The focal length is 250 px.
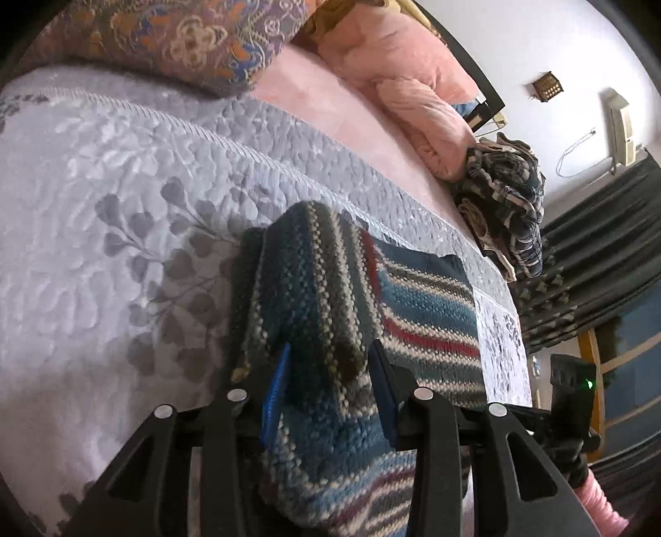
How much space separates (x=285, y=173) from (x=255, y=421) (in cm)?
25.3

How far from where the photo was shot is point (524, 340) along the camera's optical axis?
181.7cm

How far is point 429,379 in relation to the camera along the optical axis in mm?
153

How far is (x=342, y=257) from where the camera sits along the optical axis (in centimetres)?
14.5

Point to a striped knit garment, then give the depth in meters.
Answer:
[417,305], 0.181 meters

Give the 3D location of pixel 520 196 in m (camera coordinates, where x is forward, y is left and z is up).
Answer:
(0.508, -0.508, 0.227)

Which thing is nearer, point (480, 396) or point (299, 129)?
point (480, 396)

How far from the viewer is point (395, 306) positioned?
16.9 centimetres

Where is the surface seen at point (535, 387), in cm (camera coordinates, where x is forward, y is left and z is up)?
(154.4, -181.1, -92.9)

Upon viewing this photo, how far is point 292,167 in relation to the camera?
10.68 inches

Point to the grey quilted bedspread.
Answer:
(103, 215)

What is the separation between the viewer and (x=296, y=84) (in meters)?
0.40

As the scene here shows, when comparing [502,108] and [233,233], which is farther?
[502,108]

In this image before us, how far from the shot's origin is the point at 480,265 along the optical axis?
59.9cm

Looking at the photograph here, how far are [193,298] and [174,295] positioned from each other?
14 mm

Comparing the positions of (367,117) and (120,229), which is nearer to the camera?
(120,229)

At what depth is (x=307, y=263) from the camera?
13.3 cm

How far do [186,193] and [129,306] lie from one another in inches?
4.10

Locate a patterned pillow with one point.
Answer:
(165, 37)

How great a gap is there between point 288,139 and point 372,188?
0.15 m
